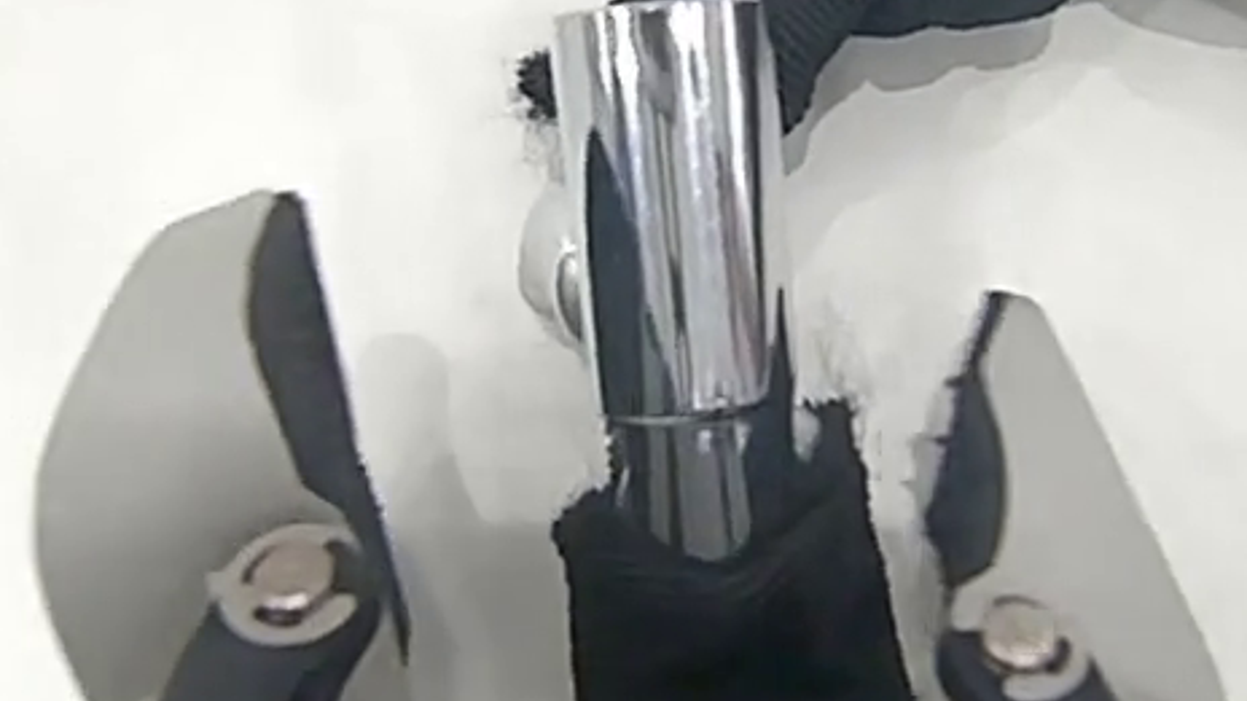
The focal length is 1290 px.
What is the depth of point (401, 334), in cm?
14.4
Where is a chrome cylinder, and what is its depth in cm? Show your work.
Pixel: (665, 205)
Endpoints: (654, 1), (710, 559)
Span in the image = √((710 − 654)² + (559 − 1)²) = 561 px
Physical span ≈ 4.8 cm
Depth = focal length × physical span / span in the image = 1290 × 4.8 / 561 = 11.0 cm
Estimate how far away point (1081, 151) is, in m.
0.14
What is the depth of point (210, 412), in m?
0.09
